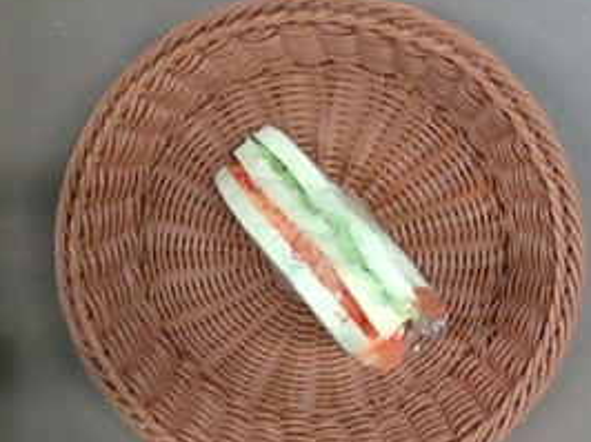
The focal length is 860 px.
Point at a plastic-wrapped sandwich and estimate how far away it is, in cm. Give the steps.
Location: (361, 285)
Edges: (287, 281), (368, 213)
Apparent span = sqrt((368 - 287)^2 + (281 - 213)^2) = 106 px
True span ≈ 5.6 cm
Depth = focal length * true span / apparent span = 860 * 5.6 / 106 = 45.4 cm
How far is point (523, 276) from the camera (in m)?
0.50
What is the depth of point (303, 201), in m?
0.45
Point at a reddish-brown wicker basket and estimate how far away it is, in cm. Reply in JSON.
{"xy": [192, 332], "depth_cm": 53.8}
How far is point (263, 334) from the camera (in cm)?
53.5
